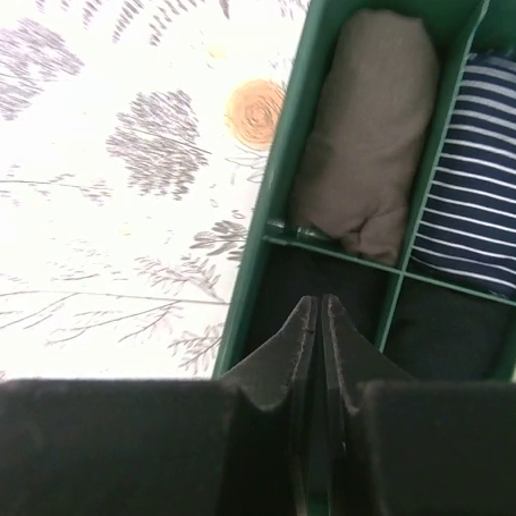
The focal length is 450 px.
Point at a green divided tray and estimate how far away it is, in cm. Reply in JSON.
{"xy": [471, 10], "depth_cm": 18.1}
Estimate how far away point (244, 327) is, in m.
0.18
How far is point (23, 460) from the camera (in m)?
0.03
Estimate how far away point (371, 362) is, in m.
0.09
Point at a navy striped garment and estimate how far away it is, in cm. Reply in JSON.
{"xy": [475, 235], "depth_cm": 19.5}
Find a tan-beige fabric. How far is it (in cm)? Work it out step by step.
Location: (364, 146)
Edge pixels: (341, 242), (394, 13)
Size in the image = √((394 - 341)² + (242 - 13)²) = 235 px
True size ≈ 10.2 cm
Depth = focal length × true size / size in the image = 450 × 10.2 / 235 = 19.5 cm
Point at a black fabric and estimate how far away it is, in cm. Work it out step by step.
Location: (448, 333)
Edge pixels: (393, 322), (498, 351)
Size in the image = √((498 - 393)² + (351 - 322)²) = 109 px
True size ≈ 5.0 cm
Depth = focal length × true size / size in the image = 450 × 5.0 / 109 = 20.6 cm
